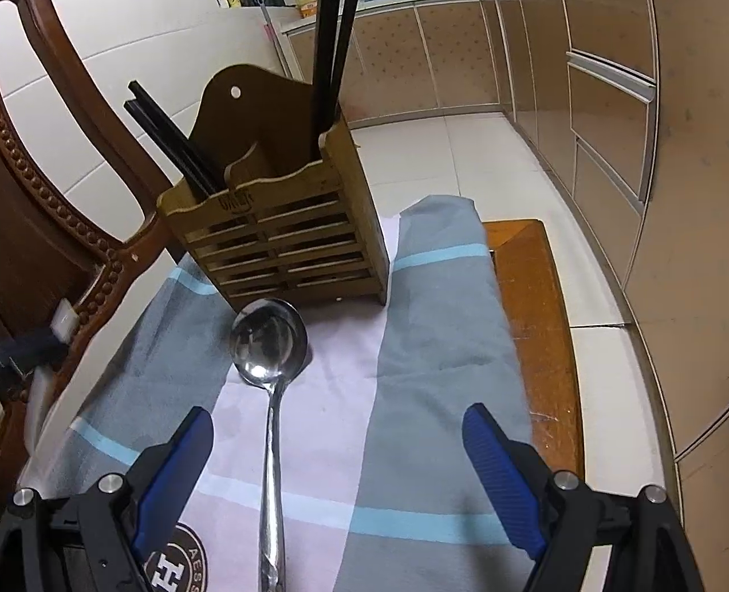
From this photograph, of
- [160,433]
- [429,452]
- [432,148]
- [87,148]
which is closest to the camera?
[429,452]

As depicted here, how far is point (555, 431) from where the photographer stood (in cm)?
17.0

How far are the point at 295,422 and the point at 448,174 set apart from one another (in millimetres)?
1315

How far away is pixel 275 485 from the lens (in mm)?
186

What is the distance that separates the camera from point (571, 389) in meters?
0.19

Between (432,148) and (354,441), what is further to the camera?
(432,148)

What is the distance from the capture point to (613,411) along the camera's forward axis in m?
0.53

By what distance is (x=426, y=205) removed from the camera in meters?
0.35

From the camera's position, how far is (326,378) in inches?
9.36

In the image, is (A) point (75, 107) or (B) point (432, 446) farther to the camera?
(A) point (75, 107)

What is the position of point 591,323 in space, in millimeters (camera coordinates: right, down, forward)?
(521, 54, 687)

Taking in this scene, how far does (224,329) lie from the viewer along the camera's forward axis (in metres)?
0.31

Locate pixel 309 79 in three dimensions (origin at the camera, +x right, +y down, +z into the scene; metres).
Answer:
(-0.307, -1.309, 1.817)

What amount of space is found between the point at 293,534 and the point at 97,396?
0.825 ft

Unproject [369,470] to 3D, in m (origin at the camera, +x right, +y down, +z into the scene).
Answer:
(0.004, 0.096, 0.179)

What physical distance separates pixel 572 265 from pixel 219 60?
4.631ft

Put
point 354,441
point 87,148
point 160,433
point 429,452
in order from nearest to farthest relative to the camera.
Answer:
point 429,452, point 354,441, point 160,433, point 87,148

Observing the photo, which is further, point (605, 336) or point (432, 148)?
point (432, 148)

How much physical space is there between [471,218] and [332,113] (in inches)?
6.21

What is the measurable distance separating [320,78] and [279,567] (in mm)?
295

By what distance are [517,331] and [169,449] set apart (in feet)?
0.71

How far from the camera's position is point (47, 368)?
133 millimetres

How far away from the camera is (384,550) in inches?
5.55
